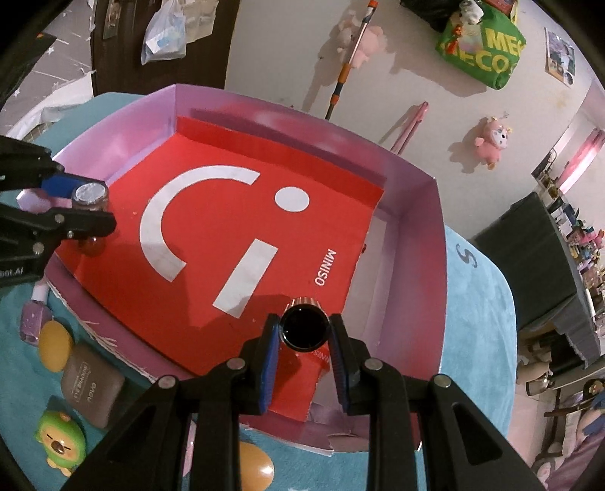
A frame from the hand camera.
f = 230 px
depth order the spot at pixel (x=158, y=286) vs the spot at pixel (x=368, y=314) - farther: The spot at pixel (x=368, y=314).
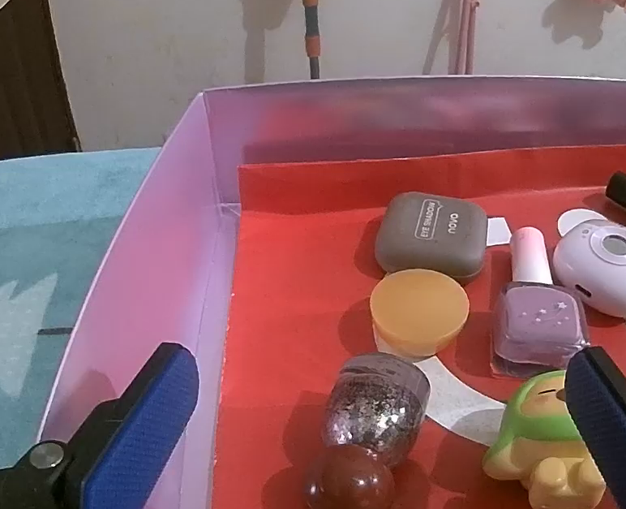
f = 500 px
depth order the spot at pixel (x=443, y=459) vs the spot at pixel (x=575, y=222) - farther: The spot at pixel (x=575, y=222).
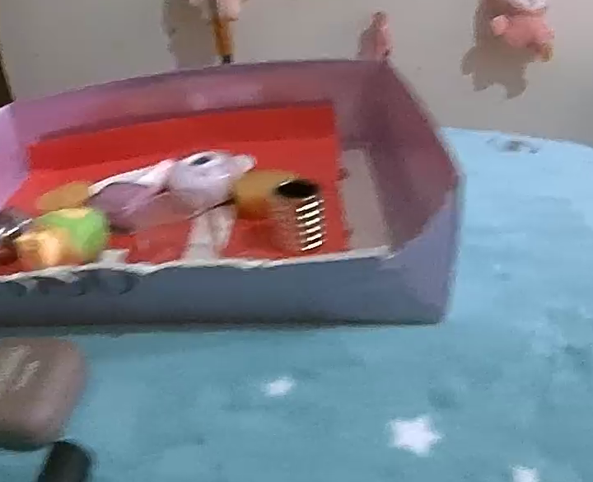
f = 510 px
depth order the spot at pixel (x=72, y=54) vs the spot at pixel (x=439, y=476) - farther: The spot at pixel (x=72, y=54).
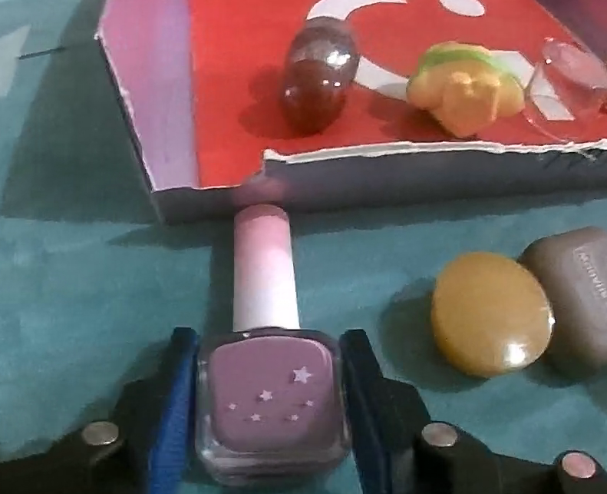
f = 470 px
depth order the spot at pixel (x=459, y=266) vs the spot at pixel (x=5, y=480) - farther: The spot at pixel (x=459, y=266).
